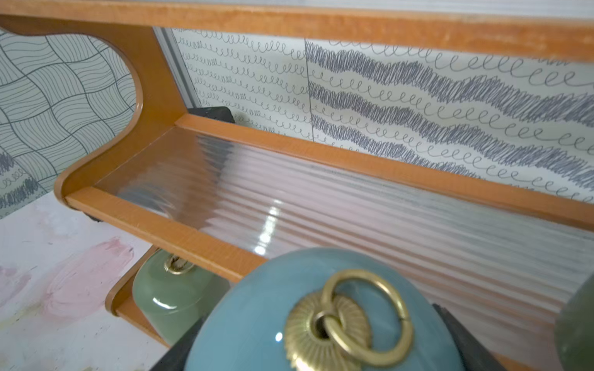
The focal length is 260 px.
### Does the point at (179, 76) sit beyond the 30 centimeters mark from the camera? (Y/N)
Y

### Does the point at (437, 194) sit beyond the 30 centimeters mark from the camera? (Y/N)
N

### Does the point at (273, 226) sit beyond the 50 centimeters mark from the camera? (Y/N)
N

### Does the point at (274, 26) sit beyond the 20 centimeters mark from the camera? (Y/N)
N

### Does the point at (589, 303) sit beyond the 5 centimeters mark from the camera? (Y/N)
Y

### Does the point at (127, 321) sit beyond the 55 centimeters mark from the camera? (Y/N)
N

